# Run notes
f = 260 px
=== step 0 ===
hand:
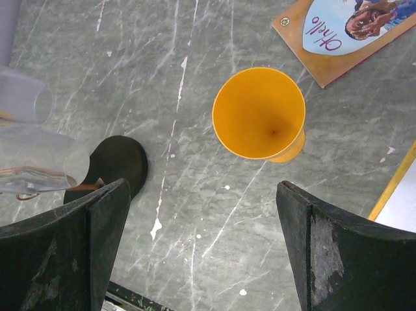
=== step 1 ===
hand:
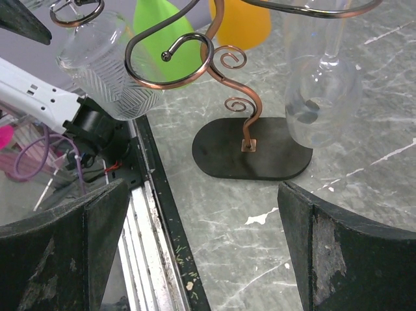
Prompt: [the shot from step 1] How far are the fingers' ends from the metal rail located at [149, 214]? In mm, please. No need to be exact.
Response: That's about 360 mm.

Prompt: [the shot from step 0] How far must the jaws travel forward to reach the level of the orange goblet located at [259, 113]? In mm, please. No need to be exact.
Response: 143 mm ahead.

